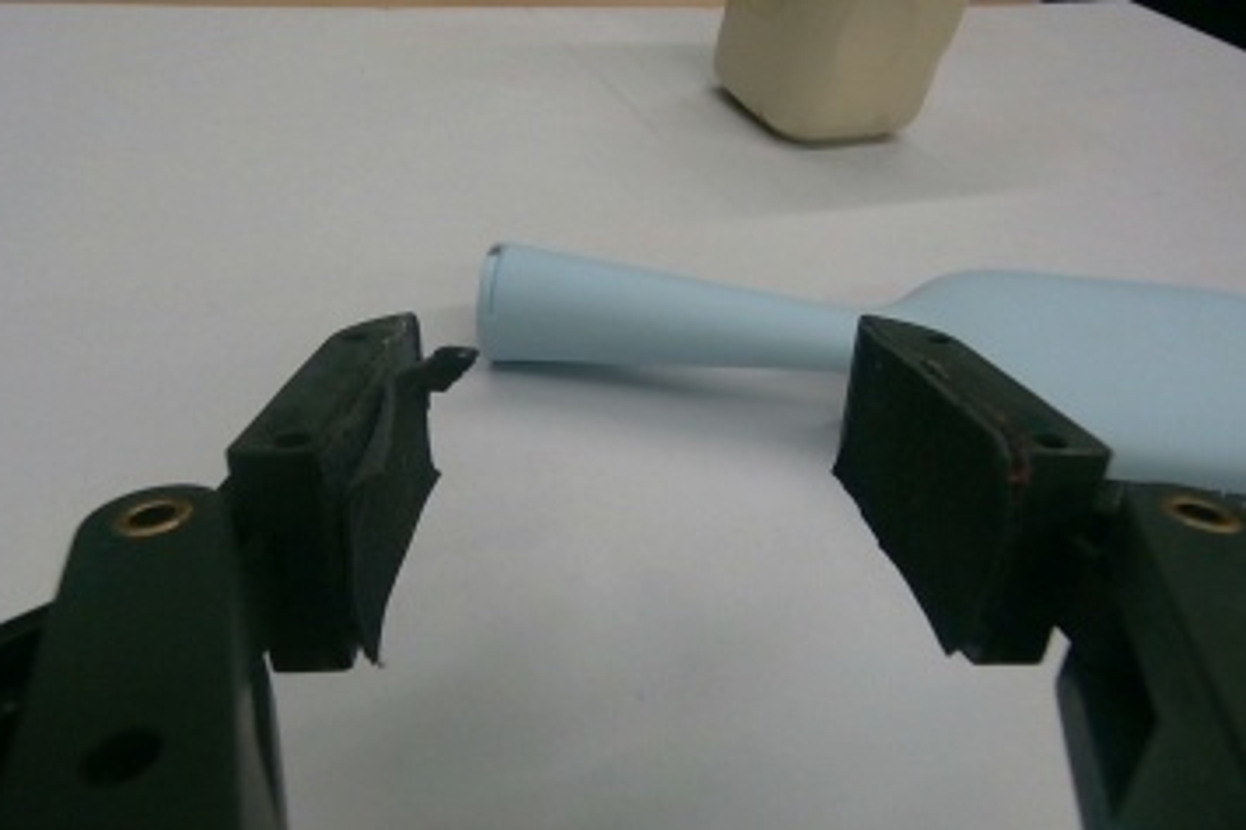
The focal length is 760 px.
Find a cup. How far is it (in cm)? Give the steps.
Position in the image: (834, 61)
Endpoints: (715, 71), (936, 71)
Span in the image = 936 - 715 = 221 px
Real span ≈ 9.6 cm
Distance from the camera = focal length × real span / span in the image = 760 × 9.6 / 221 = 33.0 cm
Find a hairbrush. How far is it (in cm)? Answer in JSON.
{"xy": [1030, 348], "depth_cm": 18.8}
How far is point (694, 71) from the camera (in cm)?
38.9
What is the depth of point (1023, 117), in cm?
40.5
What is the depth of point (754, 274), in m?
0.259
